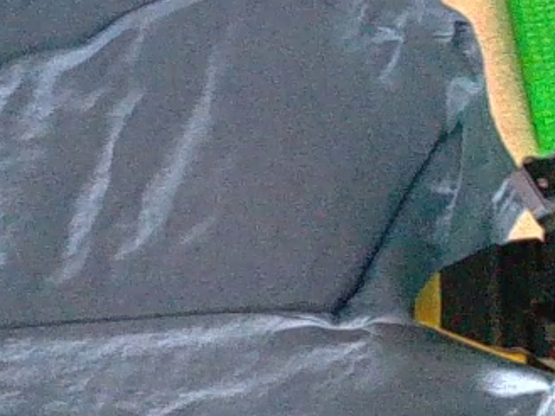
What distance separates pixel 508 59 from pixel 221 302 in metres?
0.393

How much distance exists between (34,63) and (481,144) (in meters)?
0.377

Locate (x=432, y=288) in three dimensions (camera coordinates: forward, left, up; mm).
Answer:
(411, -94, -50)

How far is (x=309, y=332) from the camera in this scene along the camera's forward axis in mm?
397

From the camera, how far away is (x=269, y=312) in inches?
14.94

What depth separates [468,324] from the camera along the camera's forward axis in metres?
0.383

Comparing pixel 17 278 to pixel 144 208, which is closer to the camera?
pixel 17 278

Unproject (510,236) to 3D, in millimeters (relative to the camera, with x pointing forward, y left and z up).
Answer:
(565, -193, -24)

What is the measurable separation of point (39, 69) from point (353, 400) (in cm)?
26.7

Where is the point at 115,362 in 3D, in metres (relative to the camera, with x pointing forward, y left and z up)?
(0.311, 0.079, -0.075)

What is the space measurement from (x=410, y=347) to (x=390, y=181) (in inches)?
4.58

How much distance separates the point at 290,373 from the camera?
1.254 feet

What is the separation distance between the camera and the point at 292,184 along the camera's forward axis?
0.410 m

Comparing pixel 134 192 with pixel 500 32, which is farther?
pixel 500 32

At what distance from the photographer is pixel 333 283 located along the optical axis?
0.418 m

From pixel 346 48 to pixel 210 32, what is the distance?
119 millimetres

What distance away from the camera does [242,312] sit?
1.205ft

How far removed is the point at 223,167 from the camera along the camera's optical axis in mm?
377

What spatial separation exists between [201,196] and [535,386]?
0.317 meters

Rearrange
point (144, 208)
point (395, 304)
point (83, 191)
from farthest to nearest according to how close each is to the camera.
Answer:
point (395, 304), point (144, 208), point (83, 191)

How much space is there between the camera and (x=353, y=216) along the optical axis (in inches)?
17.36

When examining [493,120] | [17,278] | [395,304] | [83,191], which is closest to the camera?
[17,278]

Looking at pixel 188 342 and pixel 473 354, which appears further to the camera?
pixel 473 354
